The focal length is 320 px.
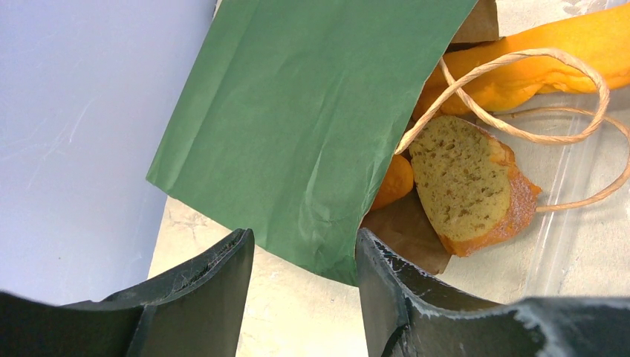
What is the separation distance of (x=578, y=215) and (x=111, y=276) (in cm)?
54.1

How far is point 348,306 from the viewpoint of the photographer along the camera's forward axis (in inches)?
11.53

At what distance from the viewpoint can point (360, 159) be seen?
0.654ft

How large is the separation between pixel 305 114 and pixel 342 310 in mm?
182

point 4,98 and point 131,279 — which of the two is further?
point 131,279

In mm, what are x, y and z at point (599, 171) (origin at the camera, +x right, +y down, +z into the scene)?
(203, -8, 229)

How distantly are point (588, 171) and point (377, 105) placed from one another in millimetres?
168

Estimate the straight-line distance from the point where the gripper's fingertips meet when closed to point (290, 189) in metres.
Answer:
0.075

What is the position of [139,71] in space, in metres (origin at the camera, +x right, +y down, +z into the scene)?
(-0.271, -0.167, 0.477)

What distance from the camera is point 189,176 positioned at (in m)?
0.278

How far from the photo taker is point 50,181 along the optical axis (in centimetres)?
38.5

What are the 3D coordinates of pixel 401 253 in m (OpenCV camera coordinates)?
(0.065, 0.057, 0.255)

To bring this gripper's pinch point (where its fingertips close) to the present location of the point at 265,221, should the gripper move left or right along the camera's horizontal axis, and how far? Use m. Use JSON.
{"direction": "left", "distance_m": 0.030}

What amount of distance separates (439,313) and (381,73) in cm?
18.6

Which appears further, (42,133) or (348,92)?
(42,133)

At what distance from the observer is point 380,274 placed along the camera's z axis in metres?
0.093

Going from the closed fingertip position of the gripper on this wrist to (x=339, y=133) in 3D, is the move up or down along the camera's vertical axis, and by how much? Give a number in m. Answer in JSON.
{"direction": "up", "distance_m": 0.056}

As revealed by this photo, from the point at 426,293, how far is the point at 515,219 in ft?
0.593

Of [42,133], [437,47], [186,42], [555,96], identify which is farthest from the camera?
[186,42]

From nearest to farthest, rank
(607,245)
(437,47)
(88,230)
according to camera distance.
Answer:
(437,47) < (607,245) < (88,230)

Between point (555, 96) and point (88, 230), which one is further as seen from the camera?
point (88, 230)

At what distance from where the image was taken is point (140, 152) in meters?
0.482

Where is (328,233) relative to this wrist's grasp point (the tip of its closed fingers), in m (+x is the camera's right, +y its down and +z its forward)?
(0.012, 0.007, 0.047)

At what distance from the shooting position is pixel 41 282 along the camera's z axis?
37.9cm

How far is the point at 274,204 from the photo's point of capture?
8.79 inches

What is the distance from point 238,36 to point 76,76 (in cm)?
26.0

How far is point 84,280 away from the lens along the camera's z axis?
419mm
